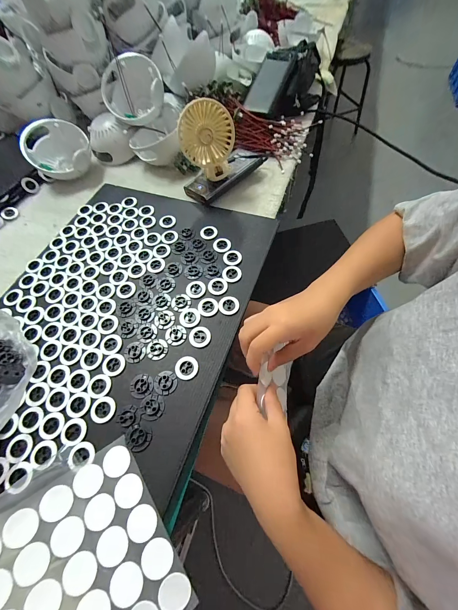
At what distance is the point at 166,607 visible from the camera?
0.712ft

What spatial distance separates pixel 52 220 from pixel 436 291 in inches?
23.32

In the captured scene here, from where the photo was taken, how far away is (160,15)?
0.486 m

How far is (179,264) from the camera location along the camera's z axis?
389mm

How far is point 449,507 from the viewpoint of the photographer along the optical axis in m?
0.168

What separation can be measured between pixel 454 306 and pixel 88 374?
0.396m

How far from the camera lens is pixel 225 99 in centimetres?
52.9

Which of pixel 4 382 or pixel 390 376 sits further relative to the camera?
pixel 4 382

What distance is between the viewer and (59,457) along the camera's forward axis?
0.264m

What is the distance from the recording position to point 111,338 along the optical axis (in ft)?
1.095

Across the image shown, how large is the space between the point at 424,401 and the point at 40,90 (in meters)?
0.779

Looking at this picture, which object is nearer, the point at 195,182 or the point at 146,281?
the point at 146,281

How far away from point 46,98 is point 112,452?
2.160 feet

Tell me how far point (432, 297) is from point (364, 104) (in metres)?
2.560

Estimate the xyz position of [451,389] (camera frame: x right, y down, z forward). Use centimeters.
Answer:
(17.7, 6.8, 20.0)

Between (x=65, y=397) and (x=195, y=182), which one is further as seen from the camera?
(x=195, y=182)

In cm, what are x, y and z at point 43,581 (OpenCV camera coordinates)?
(-16.1, 23.9, 21.7)

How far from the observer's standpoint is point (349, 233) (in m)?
1.838

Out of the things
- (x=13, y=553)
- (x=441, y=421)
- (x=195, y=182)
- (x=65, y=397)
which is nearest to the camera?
(x=441, y=421)

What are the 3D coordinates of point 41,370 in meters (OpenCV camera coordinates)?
(-0.237, 0.083, 0.318)

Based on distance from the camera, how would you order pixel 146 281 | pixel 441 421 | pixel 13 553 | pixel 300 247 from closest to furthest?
pixel 441 421, pixel 13 553, pixel 146 281, pixel 300 247

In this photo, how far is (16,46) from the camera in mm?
454

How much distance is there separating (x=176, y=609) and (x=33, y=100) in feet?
2.587
